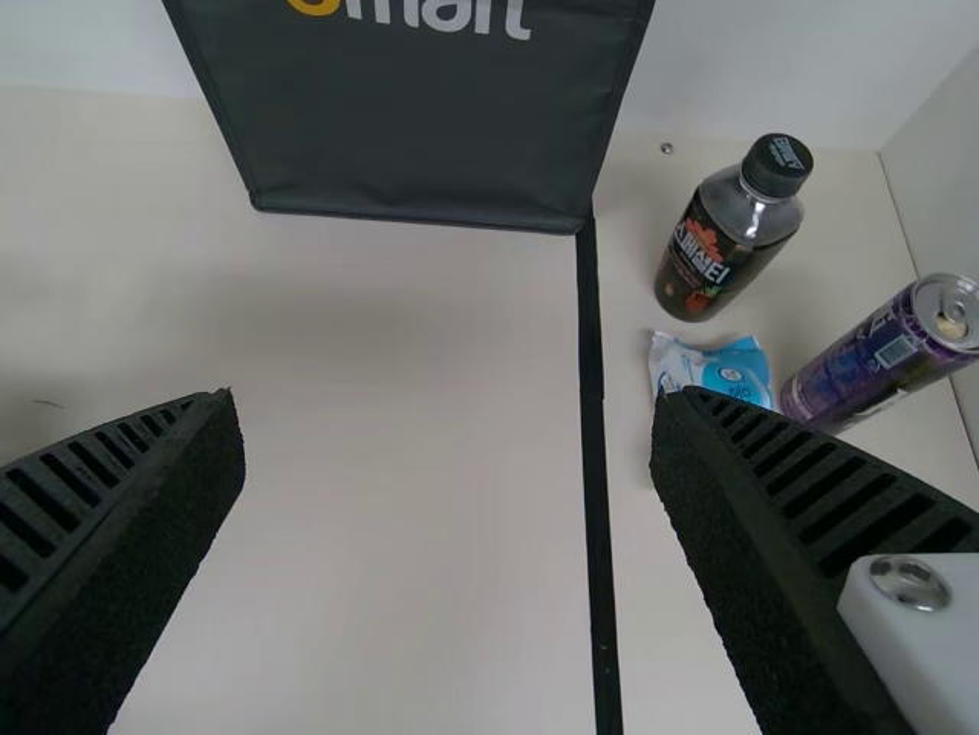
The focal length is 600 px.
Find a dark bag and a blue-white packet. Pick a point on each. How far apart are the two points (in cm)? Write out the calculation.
Dark bag: at (415, 138), depth ≈ 44.7 cm
Blue-white packet: at (713, 368), depth ≈ 43.1 cm
Difference across the image ≈ 27.6 cm
Depth difference = 44.7 - 43.1 = 1.6 cm
Distance = √(difference across the image² + depth difference²) = √(27.6² + 1.6²) = 27.6 cm
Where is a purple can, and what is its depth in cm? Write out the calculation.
Pixel: (878, 360)
Edge pixels: (865, 319), (904, 395)
Size in the image = √((904 - 865)² + (395 - 319)²) = 85 px
True size ≈ 5.6 cm
Distance = focal length × true size / size in the image = 600 × 5.6 / 85 = 39.5 cm
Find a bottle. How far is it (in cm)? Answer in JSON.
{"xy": [725, 236], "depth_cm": 41.0}
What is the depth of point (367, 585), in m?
0.401
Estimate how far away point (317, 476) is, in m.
0.428
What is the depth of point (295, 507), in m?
0.418
